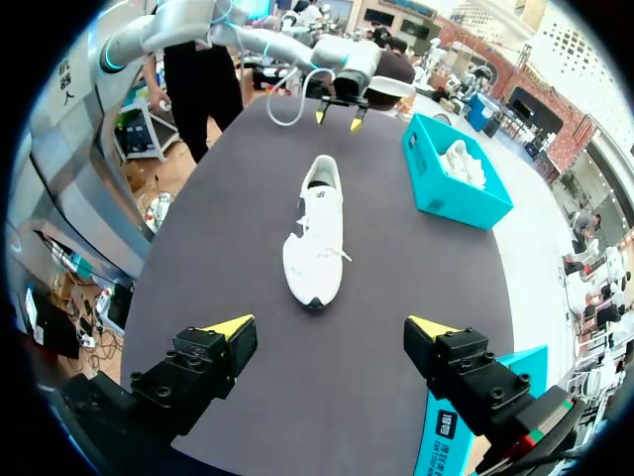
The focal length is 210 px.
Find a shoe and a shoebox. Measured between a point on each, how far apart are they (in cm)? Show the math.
Shoe: pixel (313, 253), depth ≈ 33.9 cm
Shoebox: pixel (443, 195), depth ≈ 47.1 cm
Difference in the image plane ≈ 34.4 cm
Depth difference = 47.1 − 33.9 = 13.2 cm
Distance = √(difference in the image plane² + depth difference²) = √(34.4² + 13.2²) = 36.8 cm
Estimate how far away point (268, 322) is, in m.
0.34
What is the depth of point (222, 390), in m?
0.06
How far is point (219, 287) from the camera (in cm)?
34.8
